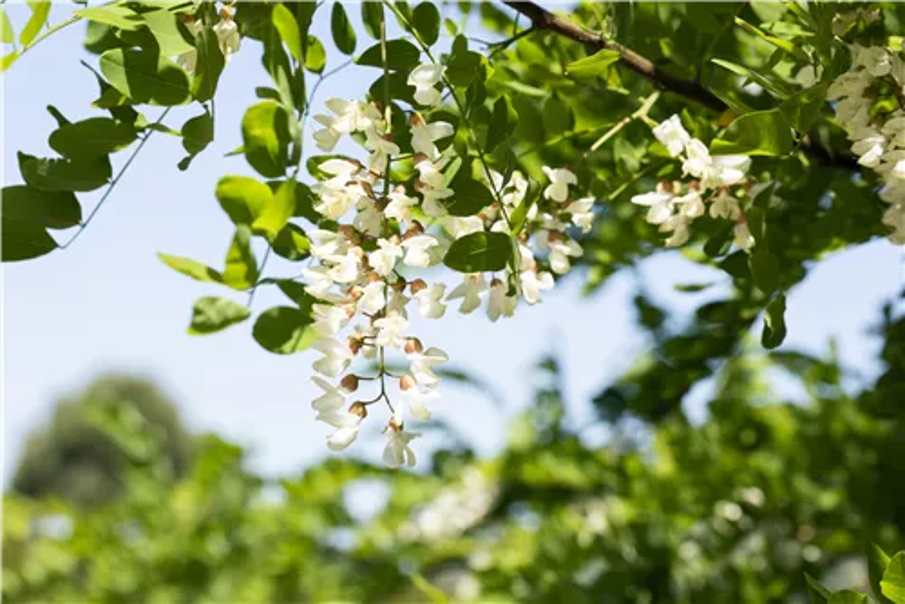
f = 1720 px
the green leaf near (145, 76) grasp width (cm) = 2
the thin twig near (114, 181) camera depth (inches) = 27
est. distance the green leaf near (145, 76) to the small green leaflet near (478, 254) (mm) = 142
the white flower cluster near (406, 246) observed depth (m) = 0.65
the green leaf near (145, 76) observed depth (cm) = 65
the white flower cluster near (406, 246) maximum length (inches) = 6
